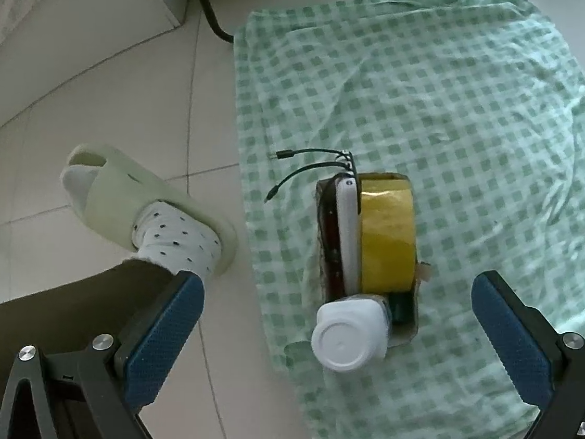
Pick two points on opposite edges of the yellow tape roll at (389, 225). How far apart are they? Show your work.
Physical size ~ 4.6 cm
Opposite edges: (360, 234), (415, 233)
Size in pixels = sqrt((415 - 360)**2 + (234 - 233)**2) = 55 px
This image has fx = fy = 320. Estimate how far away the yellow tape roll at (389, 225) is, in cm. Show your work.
Depth = focal length * physical size / size in pixels = 320 * 4.6 / 55 = 26.8 cm
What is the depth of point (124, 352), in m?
0.063
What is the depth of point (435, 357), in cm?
33.7
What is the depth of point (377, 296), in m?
0.268
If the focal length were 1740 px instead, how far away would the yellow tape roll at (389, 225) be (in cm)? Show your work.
Depth = focal length * physical size / size in pixels = 1740 * 4.6 / 55 = 145.5 cm
